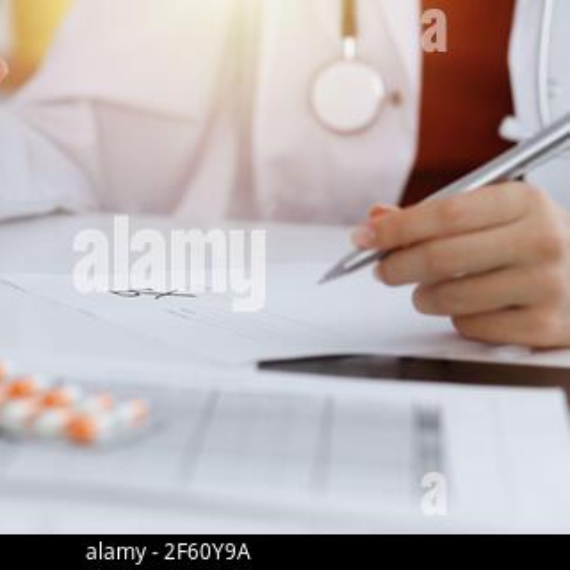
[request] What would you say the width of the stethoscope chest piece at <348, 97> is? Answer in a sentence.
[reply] The breadth of the stethoscope chest piece at <348, 97> is about 1.9 inches.
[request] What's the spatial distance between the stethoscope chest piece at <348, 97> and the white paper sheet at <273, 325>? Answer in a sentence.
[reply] The Euclidean distance from the stethoscope chest piece at <348, 97> to the white paper sheet at <273, 325> measures 14.4 inches.
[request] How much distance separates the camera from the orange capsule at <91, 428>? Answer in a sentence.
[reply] The z-distance from the camera to the orange capsule at <91, 428> is 26.8 inches.
